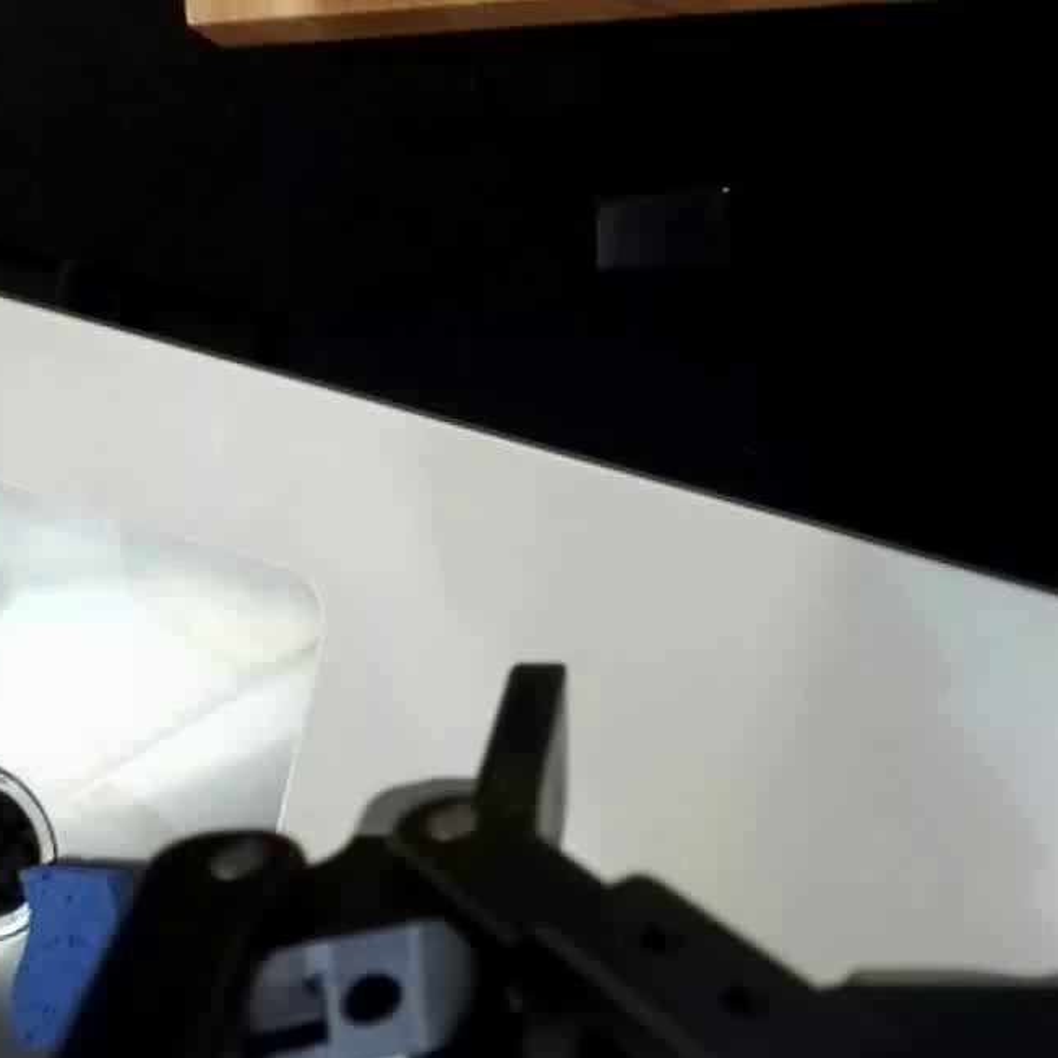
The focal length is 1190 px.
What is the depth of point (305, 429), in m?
0.512
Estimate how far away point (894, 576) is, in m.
0.464
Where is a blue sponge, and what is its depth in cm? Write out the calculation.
Position in the image: (65, 951)
Edges: (29, 1045), (83, 861)
Apparent size = sqrt((83 - 29)^2 + (1045 - 861)^2) = 192 px
True size: about 12.5 cm
Distance from the camera = focal length * true size / apparent size = 1190 * 12.5 / 192 = 77.5 cm
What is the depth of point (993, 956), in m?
0.473
